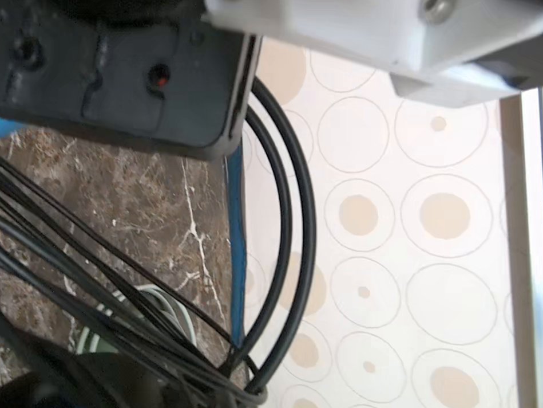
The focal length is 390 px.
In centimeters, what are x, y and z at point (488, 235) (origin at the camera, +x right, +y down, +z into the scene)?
(26.0, 3.5, 53.3)

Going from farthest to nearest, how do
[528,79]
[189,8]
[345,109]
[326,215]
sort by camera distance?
[326,215], [345,109], [528,79], [189,8]

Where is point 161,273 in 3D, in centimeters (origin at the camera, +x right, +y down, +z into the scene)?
(-15.7, 9.1, 52.5)

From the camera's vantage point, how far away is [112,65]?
0.263 ft

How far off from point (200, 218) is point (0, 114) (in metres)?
0.52

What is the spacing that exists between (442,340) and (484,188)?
20.2 centimetres

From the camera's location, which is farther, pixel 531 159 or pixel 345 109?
pixel 345 109

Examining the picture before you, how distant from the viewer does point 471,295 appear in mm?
553

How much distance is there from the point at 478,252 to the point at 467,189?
0.248ft

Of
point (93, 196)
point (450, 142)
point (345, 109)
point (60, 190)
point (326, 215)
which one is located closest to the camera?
point (60, 190)

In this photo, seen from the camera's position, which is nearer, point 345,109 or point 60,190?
point 60,190

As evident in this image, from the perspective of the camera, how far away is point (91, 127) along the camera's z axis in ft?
0.27

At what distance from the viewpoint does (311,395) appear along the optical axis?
2.282ft

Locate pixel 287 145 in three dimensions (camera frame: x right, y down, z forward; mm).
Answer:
(6, -24, 175)

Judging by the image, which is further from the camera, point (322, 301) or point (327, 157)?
point (322, 301)

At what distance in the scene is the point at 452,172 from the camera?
53.9 cm

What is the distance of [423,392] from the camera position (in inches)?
23.80

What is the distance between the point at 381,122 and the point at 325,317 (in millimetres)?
302

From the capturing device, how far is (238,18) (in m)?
0.08

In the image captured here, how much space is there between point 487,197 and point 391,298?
18.1cm

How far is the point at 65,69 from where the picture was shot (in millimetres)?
79

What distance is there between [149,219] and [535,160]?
0.45 metres

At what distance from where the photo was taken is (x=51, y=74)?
0.08 m
